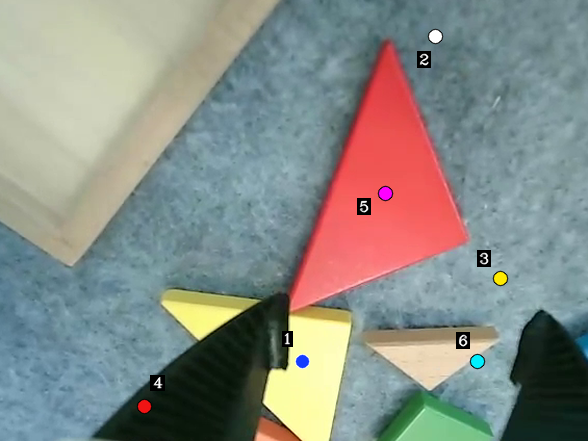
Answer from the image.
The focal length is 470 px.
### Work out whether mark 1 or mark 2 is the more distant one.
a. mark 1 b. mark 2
a

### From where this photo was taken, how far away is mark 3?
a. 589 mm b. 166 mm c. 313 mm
b

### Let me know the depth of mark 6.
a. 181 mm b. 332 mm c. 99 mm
a

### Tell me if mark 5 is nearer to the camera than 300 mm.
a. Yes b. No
a

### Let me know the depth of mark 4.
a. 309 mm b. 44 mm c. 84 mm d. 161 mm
c

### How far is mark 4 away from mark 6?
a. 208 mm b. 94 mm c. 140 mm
c

